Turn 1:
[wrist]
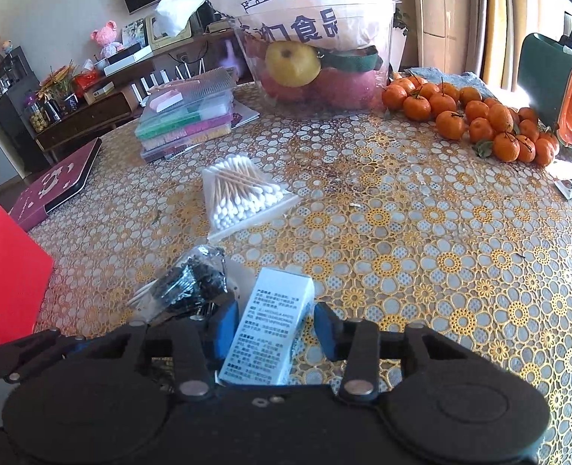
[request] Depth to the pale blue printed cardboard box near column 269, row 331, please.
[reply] 13.9 cm.
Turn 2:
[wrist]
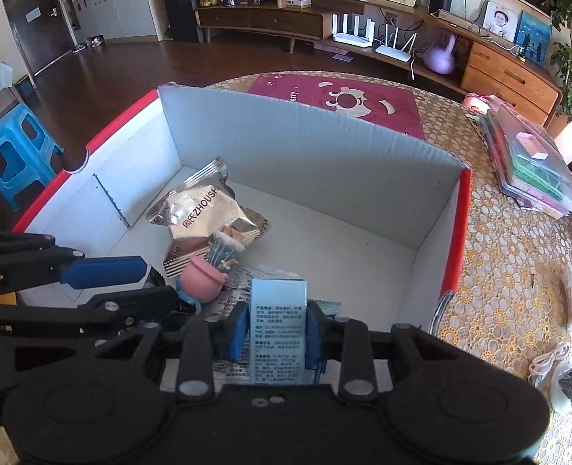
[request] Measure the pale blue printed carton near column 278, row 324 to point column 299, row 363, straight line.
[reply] 2.2 cm.
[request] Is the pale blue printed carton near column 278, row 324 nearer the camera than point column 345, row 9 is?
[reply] Yep.
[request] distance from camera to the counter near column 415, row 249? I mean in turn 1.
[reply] 19.1 cm.
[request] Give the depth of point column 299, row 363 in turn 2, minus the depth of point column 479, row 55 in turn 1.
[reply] -69.2 cm.
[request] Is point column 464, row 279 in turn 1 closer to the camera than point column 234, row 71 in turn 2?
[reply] Yep.
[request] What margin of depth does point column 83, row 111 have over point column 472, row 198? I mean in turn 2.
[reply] 121.0 cm.
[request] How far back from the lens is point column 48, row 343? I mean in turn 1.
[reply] 11.9 cm.
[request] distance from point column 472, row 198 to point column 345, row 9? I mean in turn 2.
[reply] 164.2 cm.
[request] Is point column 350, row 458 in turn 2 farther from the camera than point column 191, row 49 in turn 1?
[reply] Nope.
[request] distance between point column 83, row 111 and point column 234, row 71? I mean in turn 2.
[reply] 114.1 cm.
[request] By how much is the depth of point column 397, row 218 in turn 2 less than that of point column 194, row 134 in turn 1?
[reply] 11.1 cm.
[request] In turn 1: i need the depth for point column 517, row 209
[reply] 19.4 cm.
